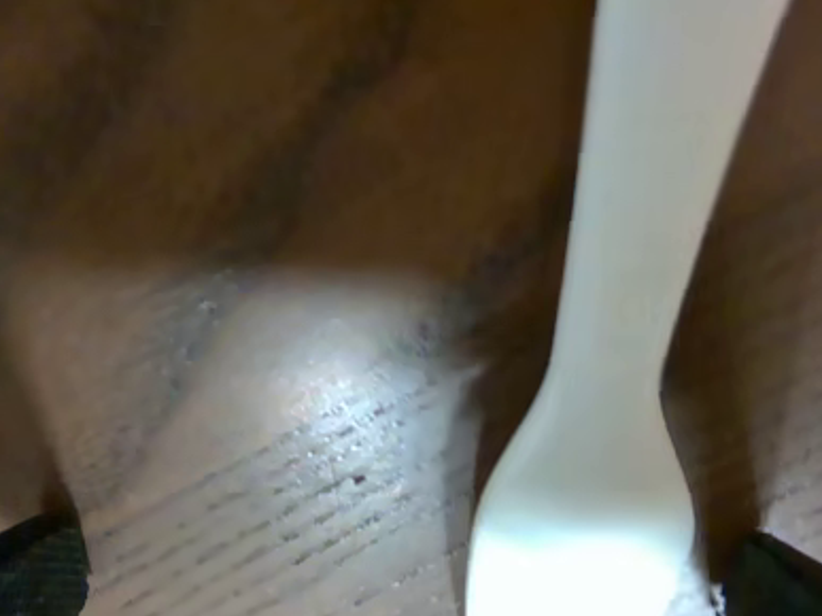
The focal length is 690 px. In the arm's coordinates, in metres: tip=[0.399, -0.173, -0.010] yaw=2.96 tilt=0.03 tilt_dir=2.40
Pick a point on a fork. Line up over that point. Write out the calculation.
Fork: pixel (585, 521)
Going straight down, the gripper lands at: (395, 562)
Error right in the picture ≈ 0.024 m
Error up in the picture ≈ 0.016 m
Picture right, in the arm's axes = (cos(yaw), sin(yaw)) = (cos(2.96), sin(2.96)) = (-0.984, 0.181)
Picture up, in the arm's axes = (-sin(yaw), cos(yaw)) = (-0.181, -0.984)
Move = error right × picture right + error up × picture up = 0.024 × (-0.984, 0.181) + 0.016 × (-0.181, -0.984) = (-0.027, -0.011) m
Target = tip + move = (0.399, -0.173) + (-0.027, -0.011) = (0.372, -0.184) m
Distance to move = √((-0.027)² + (-0.011)²) = 0.029 m
Lined up before the move (within 0.02 m)? 0.029 ≥ 0.02, so no
